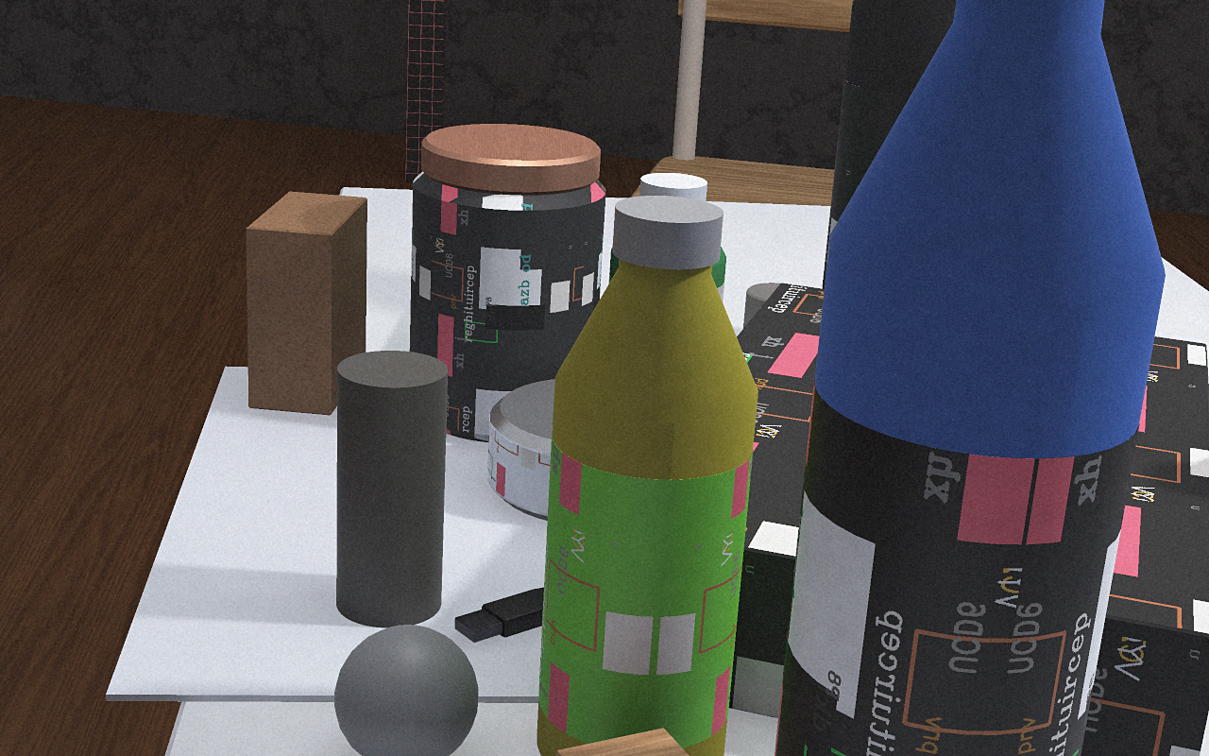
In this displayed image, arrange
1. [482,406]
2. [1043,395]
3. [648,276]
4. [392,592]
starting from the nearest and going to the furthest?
[1043,395]
[648,276]
[392,592]
[482,406]

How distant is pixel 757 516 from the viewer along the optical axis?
1.802ft

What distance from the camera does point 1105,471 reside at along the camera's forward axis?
1.238ft

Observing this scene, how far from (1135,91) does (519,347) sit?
3523mm

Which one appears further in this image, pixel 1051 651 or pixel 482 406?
pixel 482 406

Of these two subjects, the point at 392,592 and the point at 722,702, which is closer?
the point at 722,702

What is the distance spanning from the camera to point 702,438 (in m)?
0.461

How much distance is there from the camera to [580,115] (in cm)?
421.7

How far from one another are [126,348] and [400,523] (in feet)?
7.337

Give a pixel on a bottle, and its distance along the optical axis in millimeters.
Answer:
(648,495), 464 millimeters

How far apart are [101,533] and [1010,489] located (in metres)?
1.842

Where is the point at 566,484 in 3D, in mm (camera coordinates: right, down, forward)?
(-11, 30, 477)

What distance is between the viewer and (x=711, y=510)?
47.1 centimetres

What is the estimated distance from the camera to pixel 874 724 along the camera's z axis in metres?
0.397

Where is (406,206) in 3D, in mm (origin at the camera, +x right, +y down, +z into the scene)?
(-133, -116, 1139)

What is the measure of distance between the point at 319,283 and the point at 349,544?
198mm

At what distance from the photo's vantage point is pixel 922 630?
384 mm

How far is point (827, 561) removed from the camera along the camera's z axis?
398 mm

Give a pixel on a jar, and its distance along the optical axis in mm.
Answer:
[502,259], 712 mm
